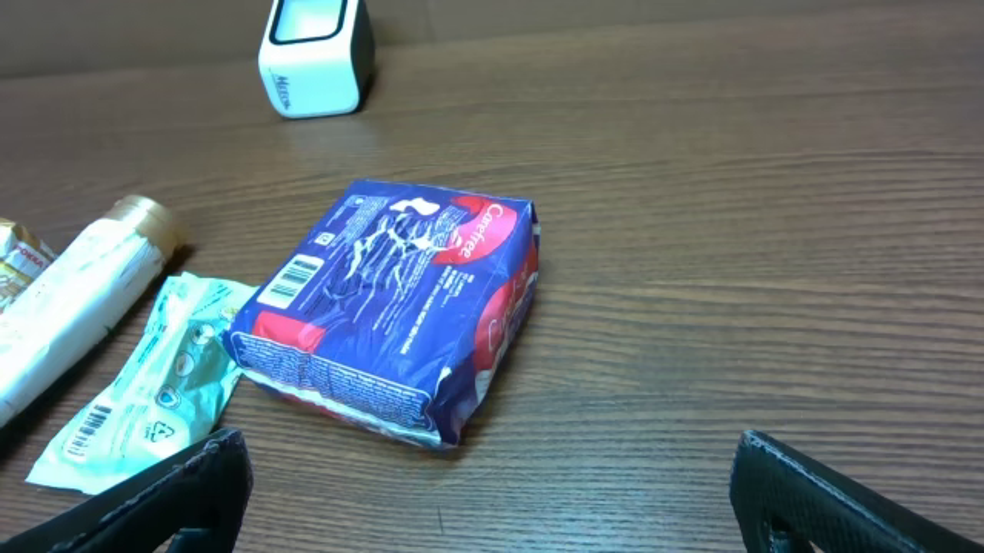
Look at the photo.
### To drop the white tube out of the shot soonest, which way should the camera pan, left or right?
Right

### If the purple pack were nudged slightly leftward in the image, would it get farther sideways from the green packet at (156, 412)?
No

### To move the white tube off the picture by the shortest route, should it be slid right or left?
Left

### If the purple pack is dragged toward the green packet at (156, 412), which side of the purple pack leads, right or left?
Left

